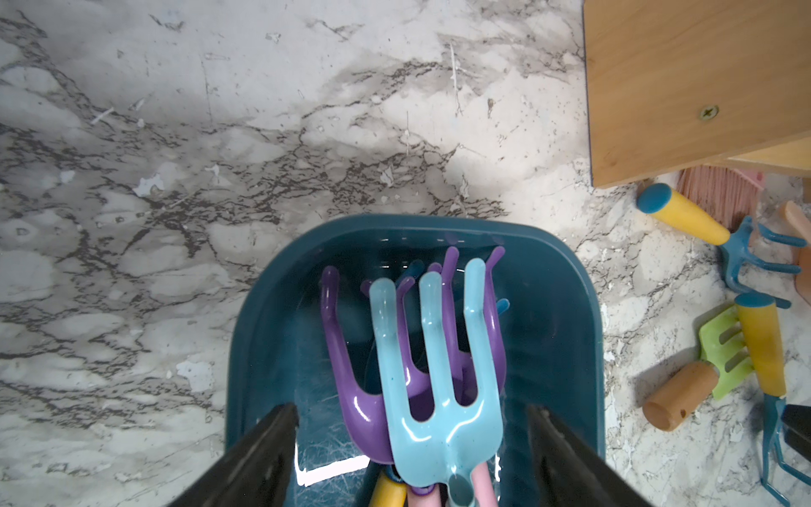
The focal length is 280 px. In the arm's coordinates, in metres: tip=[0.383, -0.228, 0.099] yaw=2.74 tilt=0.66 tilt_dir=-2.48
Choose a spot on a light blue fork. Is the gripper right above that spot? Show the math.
Light blue fork: pixel (438, 395)
Going straight down, the gripper lands at: (391, 397)
Error right in the image ≈ 0.019 m
Error up in the image ≈ -0.001 m
Image right, in the arm's axes = (cos(yaw), sin(yaw)) = (cos(2.74), sin(2.74)) = (-0.920, 0.391)
Image up, in the arm's axes = (-sin(yaw), cos(yaw)) = (-0.391, -0.920)
Move = error right × image right + error up × image up = 0.019 × (-0.920, 0.391) + (-0.001) × (-0.391, -0.920) = (-0.017, 0.008) m
Goal = tip + move = (0.383, -0.228) + (-0.017, 0.008) = (0.366, -0.220) m
Length of the move = √((-0.017)² + 0.008²) = 0.019 m
Lined up (within 0.02 m)? 0.019 < 0.02, so yes
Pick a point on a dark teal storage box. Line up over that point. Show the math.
Dark teal storage box: pixel (564, 334)
Going straight down, the gripper lands at: (391, 397)
Error right in the image ≈ 0.103 m
Error up in the image ≈ 0.016 m
Image right, in the arm's axes = (cos(yaw), sin(yaw)) = (cos(2.74), sin(2.74)) = (-0.920, 0.391)
Image up, in the arm's axes = (-sin(yaw), cos(yaw)) = (-0.391, -0.920)
Move = error right × image right + error up × image up = 0.103 × (-0.920, 0.391) + 0.016 × (-0.391, -0.920) = (-0.101, 0.026) m
Goal = tip + move = (0.383, -0.228) + (-0.101, 0.026) = (0.282, -0.202) m
Length of the move = √((-0.101)² + 0.026²) = 0.104 m
Lined up already (within 0.02 m)? 0.104 ≥ 0.02, so no
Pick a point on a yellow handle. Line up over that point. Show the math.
Yellow handle: pixel (685, 217)
Going straight down, the gripper lands at: (391, 397)
Error right in the image ≈ 0.268 m
Error up in the image ≈ 0.095 m
Image right, in the arm's axes = (cos(yaw), sin(yaw)) = (cos(2.74), sin(2.74)) = (-0.920, 0.391)
Image up, in the arm's axes = (-sin(yaw), cos(yaw)) = (-0.391, -0.920)
Move = error right × image right + error up × image up = 0.268 × (-0.920, 0.391) + 0.095 × (-0.391, -0.920) = (-0.284, 0.017) m
Goal = tip + move = (0.383, -0.228) + (-0.284, 0.017) = (0.099, -0.211) m
Length of the move = √((-0.284)² + 0.017²) = 0.285 m
Lined up already (within 0.02 m)? 0.285 ≥ 0.02, so no
